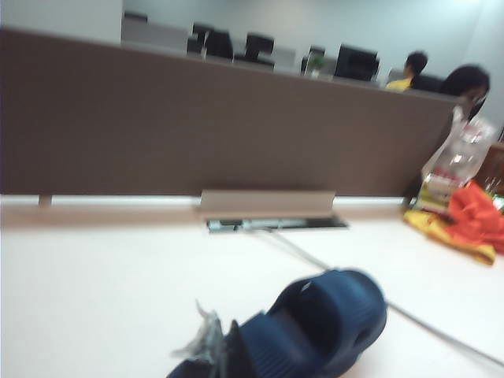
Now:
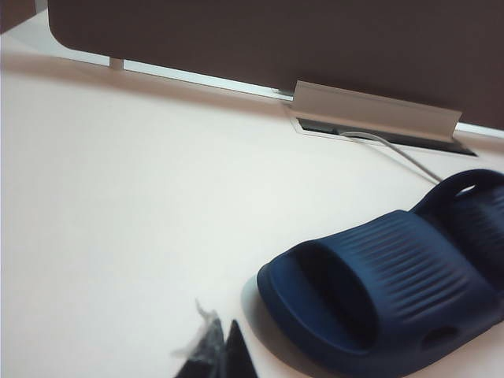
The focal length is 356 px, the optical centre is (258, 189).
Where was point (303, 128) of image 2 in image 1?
[210, 230]
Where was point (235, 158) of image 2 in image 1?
[151, 277]
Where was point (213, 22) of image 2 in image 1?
[125, 159]
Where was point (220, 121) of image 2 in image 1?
[139, 241]
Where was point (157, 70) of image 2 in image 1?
[81, 199]
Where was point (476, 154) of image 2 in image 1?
[347, 226]
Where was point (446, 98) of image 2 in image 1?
[322, 183]
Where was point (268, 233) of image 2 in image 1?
[177, 343]
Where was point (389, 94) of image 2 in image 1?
[278, 187]
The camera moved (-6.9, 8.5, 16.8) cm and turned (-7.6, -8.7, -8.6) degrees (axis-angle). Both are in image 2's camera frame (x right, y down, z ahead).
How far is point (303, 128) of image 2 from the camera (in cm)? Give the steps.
Match in image 1: (210, 230)
Lens distortion: small
Corrected for the turn = (210, 230) rotated by (7.6, 8.7, 8.6) degrees = (262, 179)
Shift in y = 179 − 128 = 51 px
Pixels from centre = 179 − 189 = -10 px
Depth = (focal length × move down − pixels from centre × move ahead) / shift = (356 × 8.5 − (-10) × 16.8) / 51 = (3026 − (-168)) / 51 = 3194 / 51 = 62.6 cm
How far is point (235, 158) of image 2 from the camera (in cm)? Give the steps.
Match in image 1: (151, 277)
Lens distortion: small
Corrected for the turn = (151, 277) rotated by (7.6, 8.7, 8.6) degrees = (201, 214)
Shift in y = 214 − 158 = 56 px
Pixels from centre = 214 − 189 = 25 px
Depth = (focal length × move down − pixels from centre × move ahead) / shift = (356 × 8.5 − 25 × 16.8) / 56 = (3026 − 420) / 56 = 2606 / 56 = 46.5 cm
